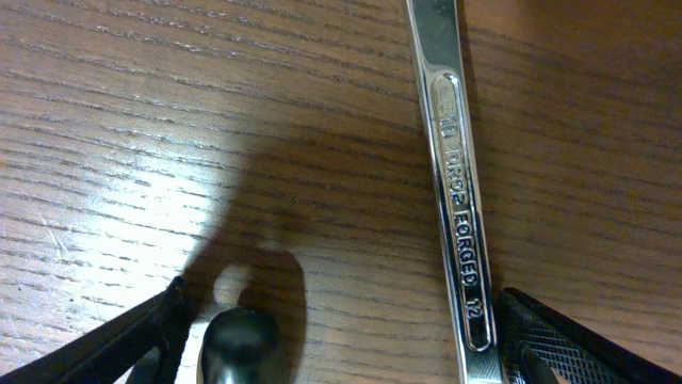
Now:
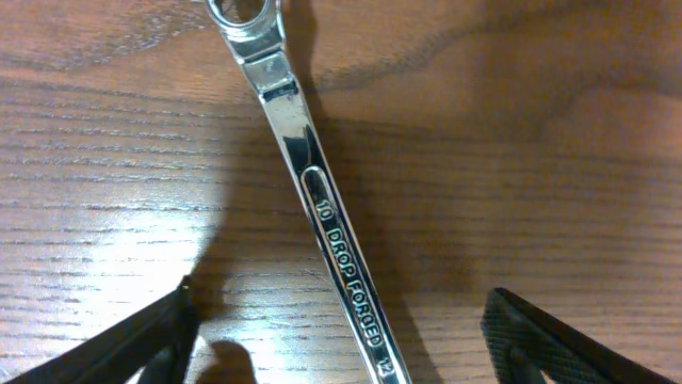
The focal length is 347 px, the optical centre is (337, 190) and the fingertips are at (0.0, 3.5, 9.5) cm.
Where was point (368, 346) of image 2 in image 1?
[460, 283]
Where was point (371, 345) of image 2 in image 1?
[463, 282]
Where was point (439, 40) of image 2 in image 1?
out of view
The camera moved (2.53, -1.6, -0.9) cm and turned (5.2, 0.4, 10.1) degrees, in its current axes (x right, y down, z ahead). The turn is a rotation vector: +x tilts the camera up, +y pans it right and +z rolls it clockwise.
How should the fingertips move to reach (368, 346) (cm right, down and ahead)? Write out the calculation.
In image 1: (460, 283)
Lens distortion: small
Without the rotation = (460, 283) rotated by (-5.2, -0.4, -10.1) degrees = (478, 294)
Shift in x = 478 − 368 = 110 px
Pixels from centre = 478 − 337 = 141 px
Depth = (focal length × move right − pixels from centre × move ahead) ÷ shift = (347 × 2.53 − 141 × (-0.9)) ÷ 110 = (877.91 − (-126.9)) ÷ 110 = 1004.81 ÷ 110 = 9.1 cm
Right of the camera = (x − centre x) × depth ÷ focal length = (368 − 337) × 9.1 ÷ 347 = 0.8 cm
Down from the camera = (y − centre y) × depth ÷ focal length = (346 − 190) × 9.1 ÷ 347 = 4.1 cm
From the fingertips = (right, down, depth) − fingertips = (0.8, 4.1, 9.1) − (0.0, 3.5, 9.5) = (0.8, 0.6, -0.4) cm
Would closing now pinch that exact spot? yes
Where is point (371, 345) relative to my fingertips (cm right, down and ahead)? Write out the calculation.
In image 1: (463, 282)
Lens distortion: small
Without the rotation = (463, 282) rotated by (-5.2, -0.4, -10.1) degrees = (481, 292)
Shift in x = 481 − 371 = 110 px
Pixels from centre = 481 − 337 = 144 px
Depth = (focal length × move right − pixels from centre × move ahead) ÷ shift = (347 × 2.53 − 144 × (-0.9)) ÷ 110 = (877.91 − (-129.6)) ÷ 110 = 1007.51 ÷ 110 = 9.2 cm
Right of the camera = (x − centre x) × depth ÷ focal length = (371 − 337) × 9.2 ÷ 347 = 0.9 cm
Down from the camera = (y − centre y) × depth ÷ focal length = (345 − 190) × 9.2 ÷ 347 = 4.1 cm
From the fingertips = (right, down, depth) − fingertips = (0.9, 4.1, 9.2) − (0.0, 3.5, 9.5) = (0.9, 0.6, -0.3) cm
Would closing now pinch that exact spot? yes
